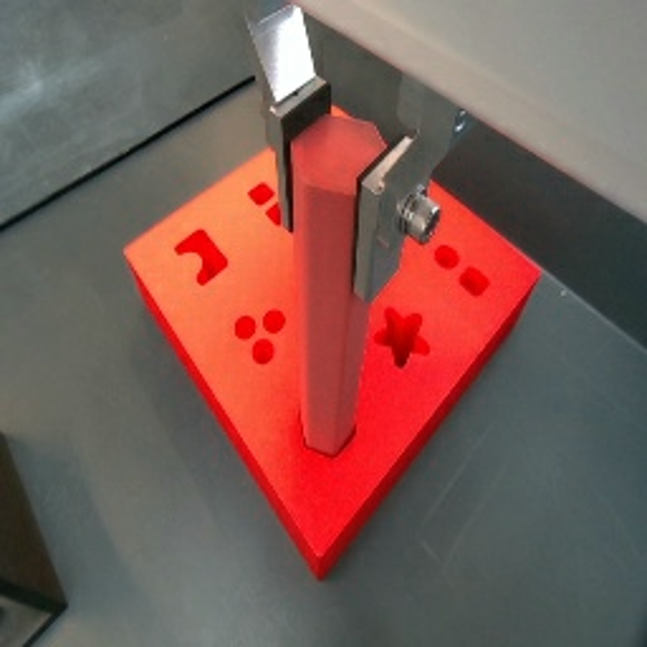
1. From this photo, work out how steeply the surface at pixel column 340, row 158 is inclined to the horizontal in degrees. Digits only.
1
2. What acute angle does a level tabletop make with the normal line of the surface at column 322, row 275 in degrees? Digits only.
3
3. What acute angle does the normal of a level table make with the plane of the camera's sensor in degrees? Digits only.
53
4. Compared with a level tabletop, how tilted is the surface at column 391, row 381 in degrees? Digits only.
0
